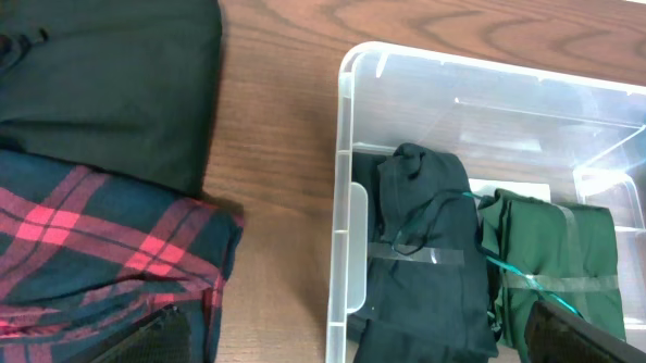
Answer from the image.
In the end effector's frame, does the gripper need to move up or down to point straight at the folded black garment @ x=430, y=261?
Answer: Down
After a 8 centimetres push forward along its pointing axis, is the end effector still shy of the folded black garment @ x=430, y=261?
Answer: Yes
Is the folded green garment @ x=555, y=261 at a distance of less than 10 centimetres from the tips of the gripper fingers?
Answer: No
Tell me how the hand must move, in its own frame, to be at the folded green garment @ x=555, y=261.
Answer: Right by 17.9 centimetres, down by 11.4 centimetres, forward by 17.9 centimetres
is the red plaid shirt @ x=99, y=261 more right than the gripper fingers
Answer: No
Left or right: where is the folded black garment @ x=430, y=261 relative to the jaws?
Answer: right
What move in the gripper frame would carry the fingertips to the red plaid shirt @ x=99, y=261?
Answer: Left by 17.9 centimetres, down by 8.0 centimetres, forward by 13.3 centimetres
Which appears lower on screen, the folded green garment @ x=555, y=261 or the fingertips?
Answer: The fingertips
